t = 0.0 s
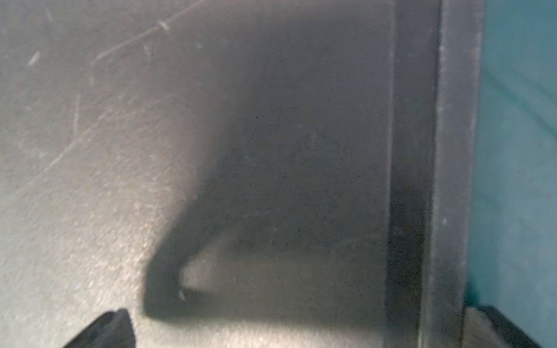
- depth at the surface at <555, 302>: 9 cm.
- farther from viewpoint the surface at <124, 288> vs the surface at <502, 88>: The surface at <124, 288>.
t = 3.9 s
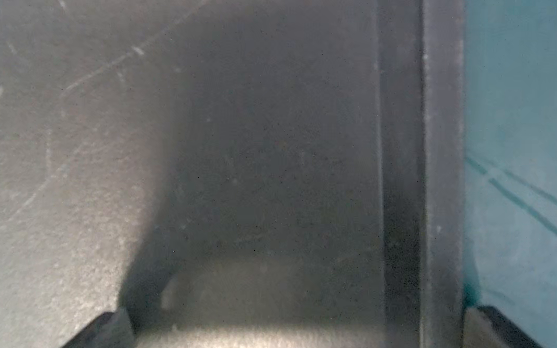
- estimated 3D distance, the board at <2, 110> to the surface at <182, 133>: 5 cm.
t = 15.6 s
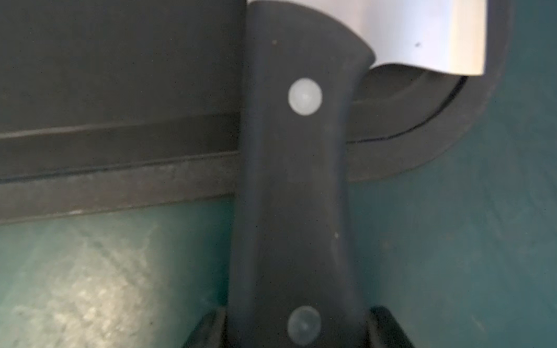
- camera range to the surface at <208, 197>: 10 cm.
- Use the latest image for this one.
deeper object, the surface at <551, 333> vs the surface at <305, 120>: The surface at <551, 333>.
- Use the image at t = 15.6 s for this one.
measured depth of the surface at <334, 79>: 9 cm.
